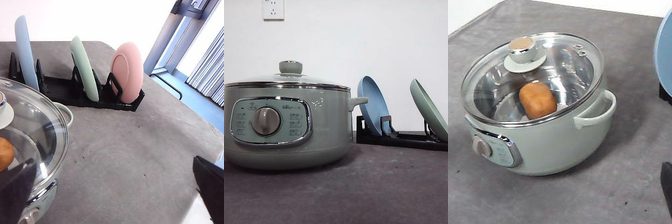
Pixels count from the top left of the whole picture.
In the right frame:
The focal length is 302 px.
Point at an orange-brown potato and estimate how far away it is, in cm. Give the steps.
Position in the image: (538, 100)
Edge pixels: (522, 106), (551, 92)
Apparent size = √((551 - 522)² + (106 - 92)²) = 32 px
True size ≈ 5.7 cm
Depth = focal length × true size / apparent size = 302 × 5.7 / 32 = 53.8 cm
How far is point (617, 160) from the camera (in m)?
0.500
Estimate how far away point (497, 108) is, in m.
0.567
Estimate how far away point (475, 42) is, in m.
0.915
